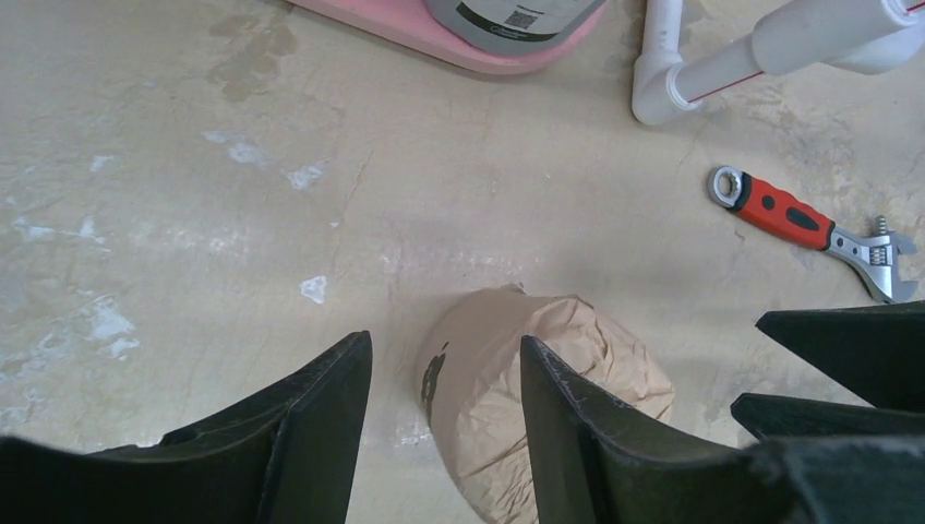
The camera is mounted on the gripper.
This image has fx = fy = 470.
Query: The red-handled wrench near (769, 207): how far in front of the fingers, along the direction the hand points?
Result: ~0.218 meters.
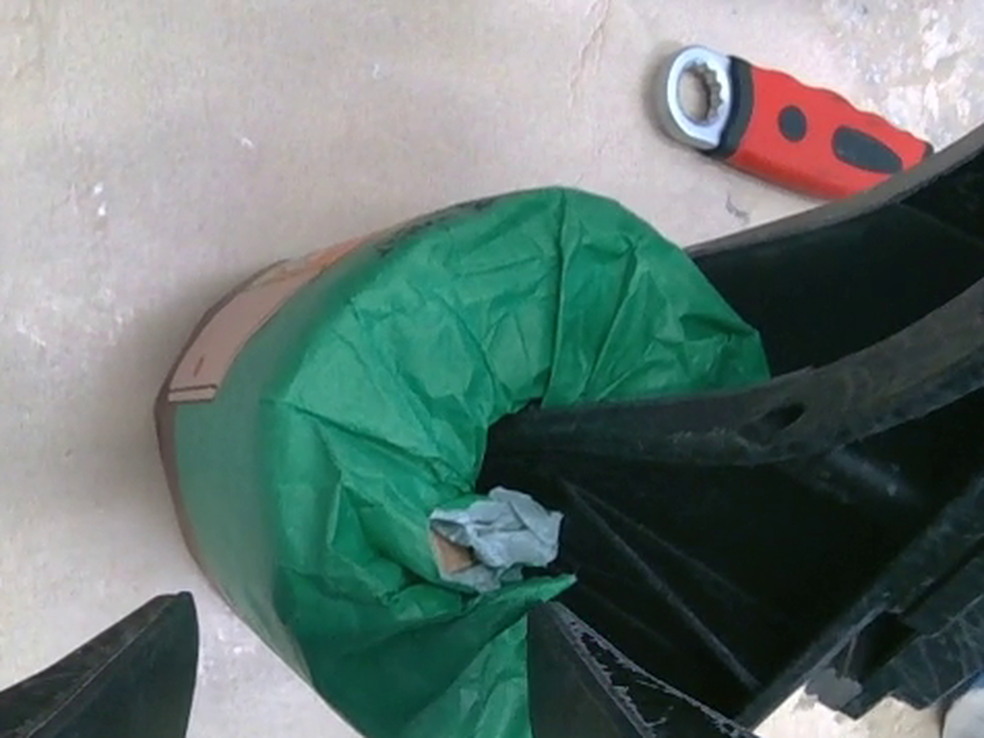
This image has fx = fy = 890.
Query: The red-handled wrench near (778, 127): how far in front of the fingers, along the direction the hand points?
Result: ~0.216 meters.
